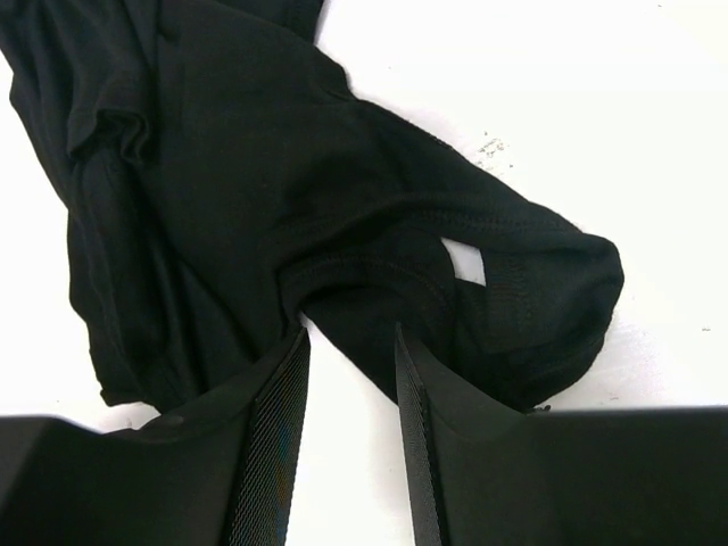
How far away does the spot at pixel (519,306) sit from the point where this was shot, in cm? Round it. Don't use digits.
fifteen centimetres
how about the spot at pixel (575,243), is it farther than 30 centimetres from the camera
no
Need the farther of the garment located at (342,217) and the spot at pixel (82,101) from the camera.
the spot at pixel (82,101)
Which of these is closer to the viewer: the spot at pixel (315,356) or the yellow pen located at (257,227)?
no yellow pen visible
